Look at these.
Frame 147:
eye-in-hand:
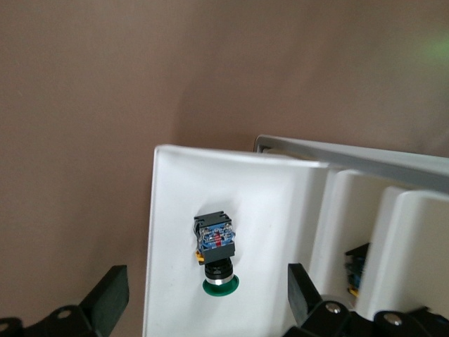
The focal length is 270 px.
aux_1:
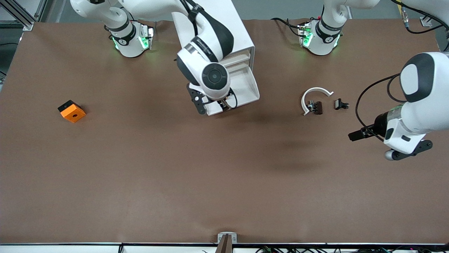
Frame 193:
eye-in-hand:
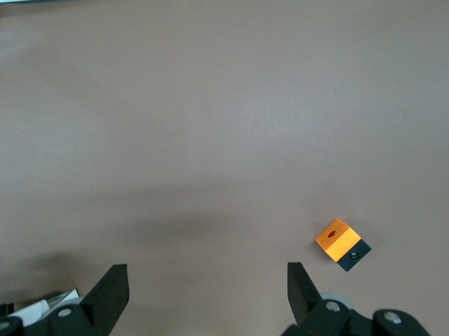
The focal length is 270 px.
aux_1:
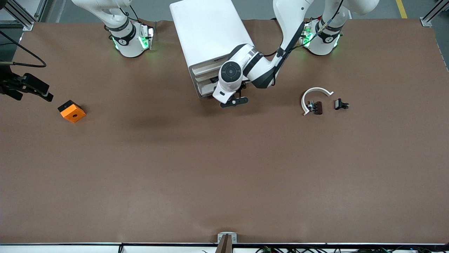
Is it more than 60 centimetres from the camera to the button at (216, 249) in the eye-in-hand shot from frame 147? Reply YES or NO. NO.
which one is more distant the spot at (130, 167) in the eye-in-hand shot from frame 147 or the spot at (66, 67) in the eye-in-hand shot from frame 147 The spot at (130, 167) in the eye-in-hand shot from frame 147.
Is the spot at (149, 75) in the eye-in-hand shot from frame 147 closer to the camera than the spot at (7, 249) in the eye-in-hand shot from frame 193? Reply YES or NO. YES.
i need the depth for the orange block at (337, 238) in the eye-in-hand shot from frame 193 54.9 centimetres.
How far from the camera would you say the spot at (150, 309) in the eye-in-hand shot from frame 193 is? 65.8 centimetres.
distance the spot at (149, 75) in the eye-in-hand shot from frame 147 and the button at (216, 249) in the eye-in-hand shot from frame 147 20.6 centimetres.
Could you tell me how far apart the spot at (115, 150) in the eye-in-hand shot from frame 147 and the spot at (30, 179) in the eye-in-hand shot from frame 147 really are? 9.3 centimetres.
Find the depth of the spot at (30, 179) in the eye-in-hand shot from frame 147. 29.6 centimetres.
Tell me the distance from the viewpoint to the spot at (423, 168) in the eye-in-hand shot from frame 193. 59.5 centimetres.
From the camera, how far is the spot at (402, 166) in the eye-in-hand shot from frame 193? 59.7 centimetres.
